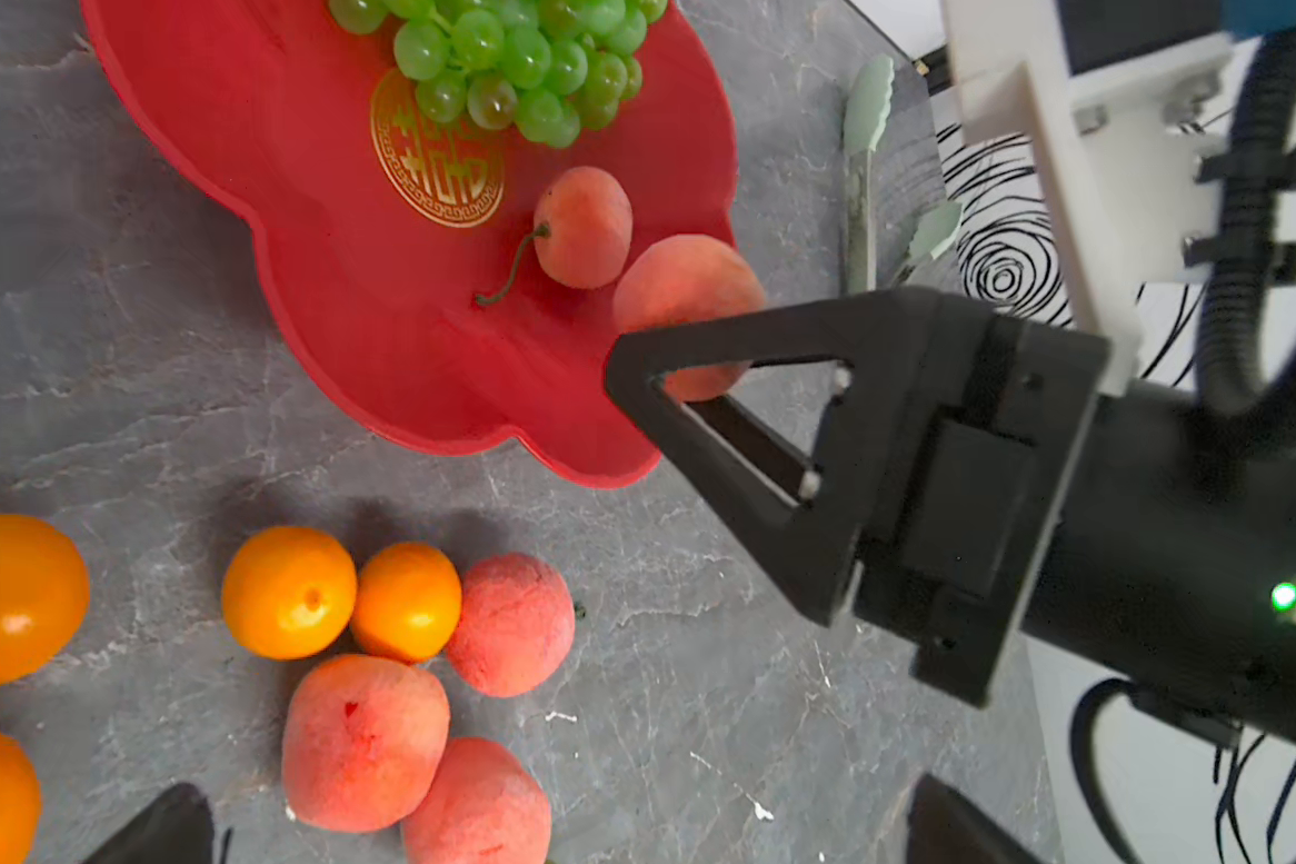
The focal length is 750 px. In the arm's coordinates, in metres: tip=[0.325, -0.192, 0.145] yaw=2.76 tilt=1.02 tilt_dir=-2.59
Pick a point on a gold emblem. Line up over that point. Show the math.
Gold emblem: pixel (438, 164)
Where the gripper would land: (185, 718)
Error right in the picture ≈ 0.063 m
Error up in the picture ≈ 0.175 m
Picture right, in the arm's axes = (cos(yaw), sin(yaw)) = (cos(2.76), sin(2.76)) = (-0.928, 0.372)
Picture up, in the arm's axes = (-sin(yaw), cos(yaw)) = (-0.372, -0.928)
Move = error right · picture right + error up · picture up = 0.063 · (-0.928, 0.372) + 0.175 · (-0.372, -0.928) = (-0.124, -0.139) m
New position = tip + move = (0.325, -0.192) + (-0.124, -0.139) = (0.201, -0.331) m
Length of the move = √((-0.124)² + (-0.139)²) = 0.186 m
Lined up before the move (within 0.02 m)? 0.186 ≥ 0.02, so no
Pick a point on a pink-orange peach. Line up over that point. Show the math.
Pink-orange peach: pixel (683, 277)
Where the gripper would land: (185, 718)
Error right in the picture ≈ 0.075 m
Error up in the picture ≈ 0.102 m
Picture right, in the arm's axes = (cos(yaw), sin(yaw)) = (cos(2.76), sin(2.76)) = (-0.928, 0.372)
Picture up, in the arm's axes = (-sin(yaw), cos(yaw)) = (-0.372, -0.928)
Move = error right · picture right + error up · picture up = 0.075 · (-0.928, 0.372) + 0.102 · (-0.372, -0.928) = (-0.108, -0.067) m
New position = tip + move = (0.325, -0.192) + (-0.108, -0.067) = (0.217, -0.259) m
Length of the move = √((-0.108)² + (-0.067)²) = 0.127 m
Lined up before the move (within 0.02 m)? 0.127 ≥ 0.02, so no
